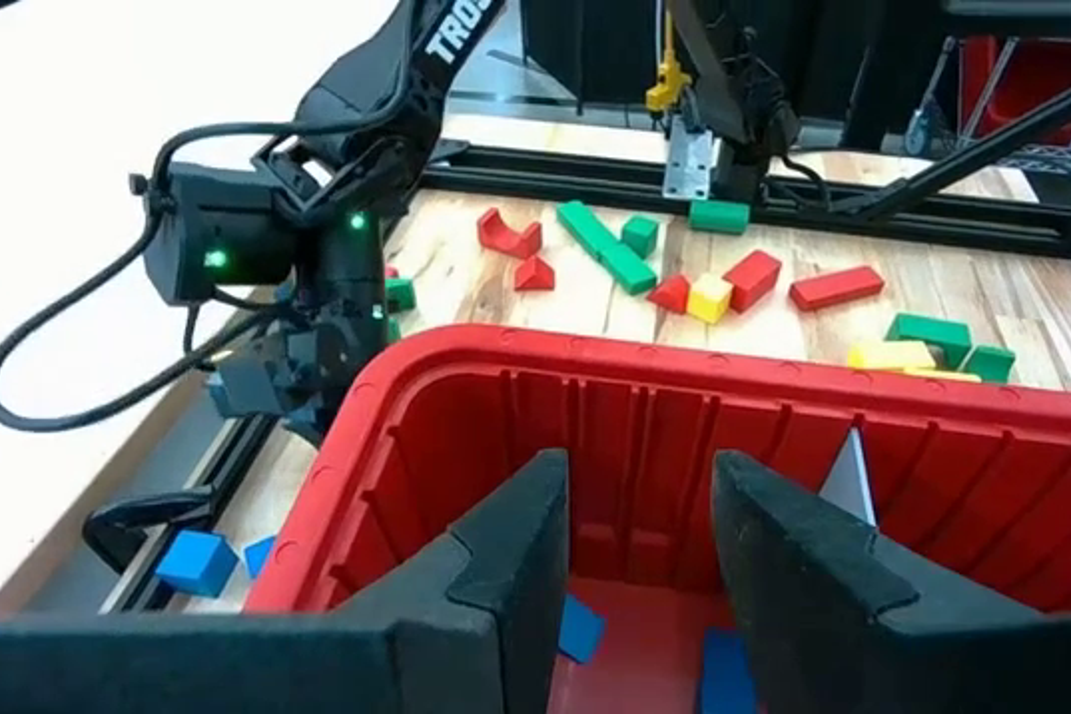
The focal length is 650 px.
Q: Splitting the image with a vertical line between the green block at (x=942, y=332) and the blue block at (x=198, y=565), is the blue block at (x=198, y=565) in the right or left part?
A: left
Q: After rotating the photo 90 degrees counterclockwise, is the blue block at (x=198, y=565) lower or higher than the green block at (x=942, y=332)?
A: lower
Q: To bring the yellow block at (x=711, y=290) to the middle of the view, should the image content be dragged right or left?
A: left
